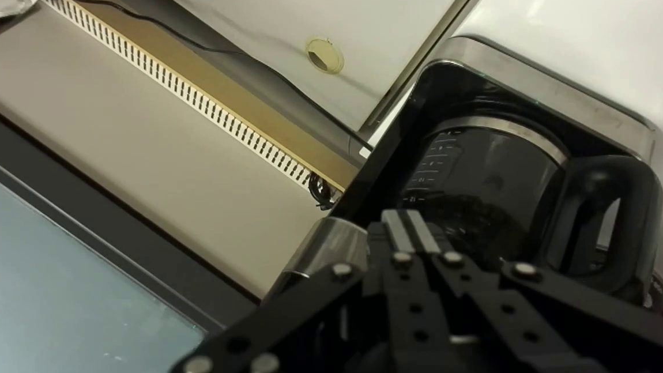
Need the farther of the point at x=262, y=113 and the carafe at x=486, y=183 from the camera.
the point at x=262, y=113
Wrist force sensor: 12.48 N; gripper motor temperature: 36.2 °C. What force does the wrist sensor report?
12.48 N
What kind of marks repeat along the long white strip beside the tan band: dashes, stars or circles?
Dashes
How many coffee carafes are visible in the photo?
There is one coffee carafe.
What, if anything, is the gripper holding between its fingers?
Nothing visible
Work out how far the point at x=462, y=166 is from the camera's viewpoint.
approximately 13.4 inches
Of the point at x=508, y=7 and the point at x=410, y=4, which one is farther from the camera?
the point at x=410, y=4
Depth check: which is nearer the camera, the point at x=438, y=111 or the point at x=366, y=60?
the point at x=438, y=111
